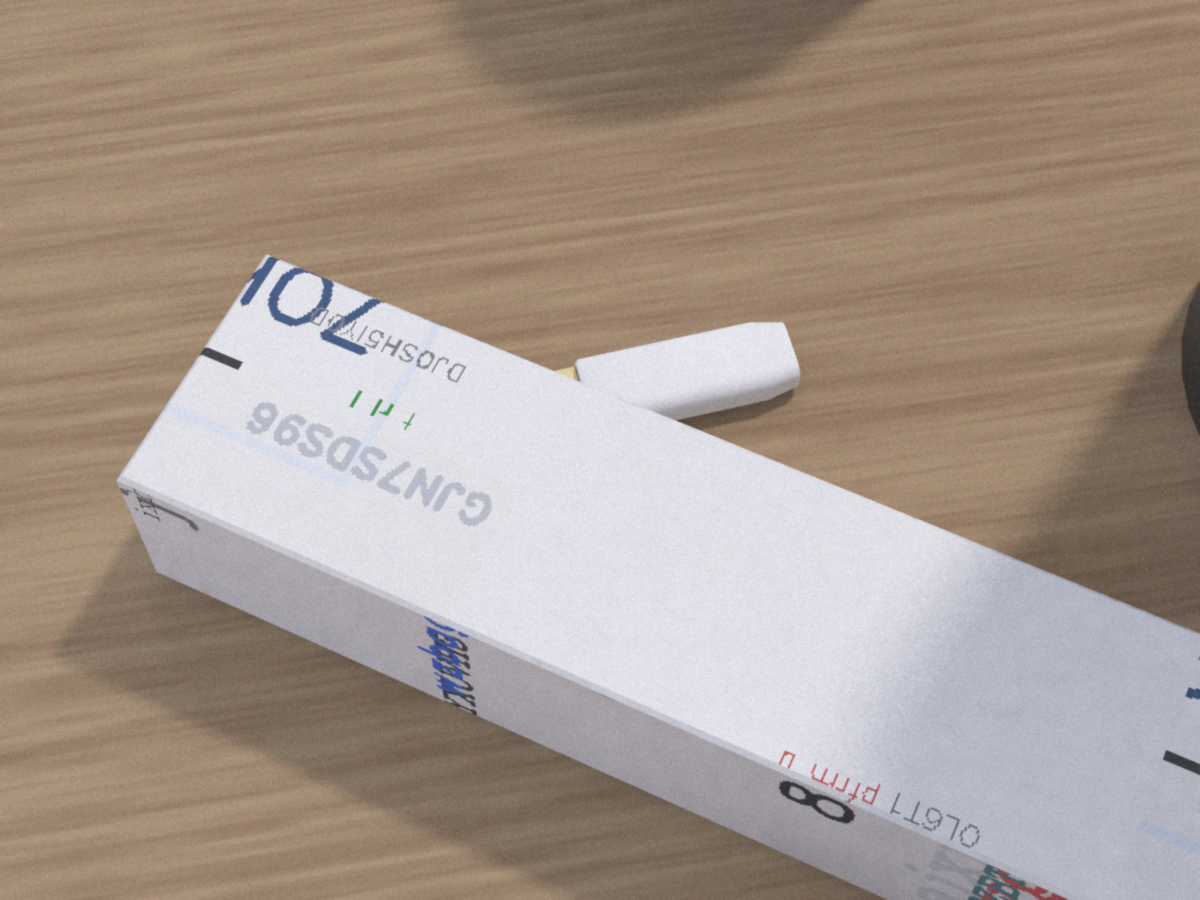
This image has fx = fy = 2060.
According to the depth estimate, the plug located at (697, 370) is 37 cm from the camera.
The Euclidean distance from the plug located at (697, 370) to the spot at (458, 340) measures 5 cm.
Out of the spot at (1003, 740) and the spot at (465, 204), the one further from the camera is the spot at (465, 204).
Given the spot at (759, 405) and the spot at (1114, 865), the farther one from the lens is the spot at (759, 405).
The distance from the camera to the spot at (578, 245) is 39 cm.
